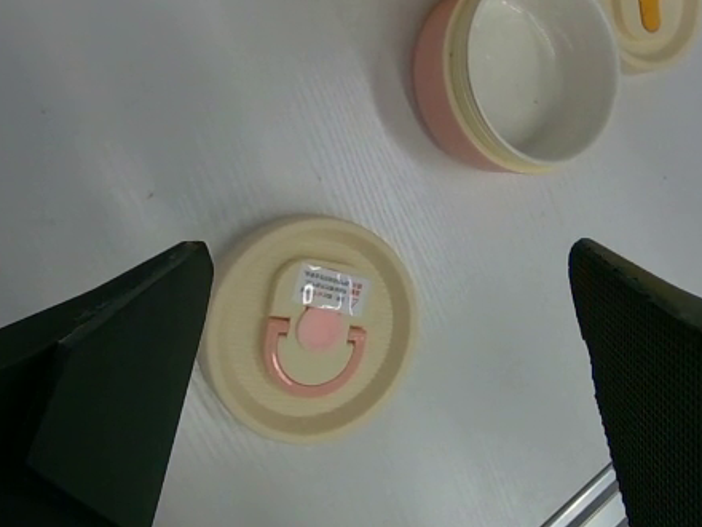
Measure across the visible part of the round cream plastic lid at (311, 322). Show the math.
True span ≈ 11.2 cm
Edges: (286, 439), (334, 219)
Span in pixels = √((334 - 286)² + (439 - 219)²) = 225 px
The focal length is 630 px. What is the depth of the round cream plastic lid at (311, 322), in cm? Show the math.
Depth = focal length · true span / span in pixels = 630 · 11.2 / 225 = 31.4 cm
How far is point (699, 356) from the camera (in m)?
0.085
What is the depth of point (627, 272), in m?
0.117
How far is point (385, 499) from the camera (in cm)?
35.2
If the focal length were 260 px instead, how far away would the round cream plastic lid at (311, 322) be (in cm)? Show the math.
Depth = focal length · true span / span in pixels = 260 · 11.2 / 225 = 12.9 cm
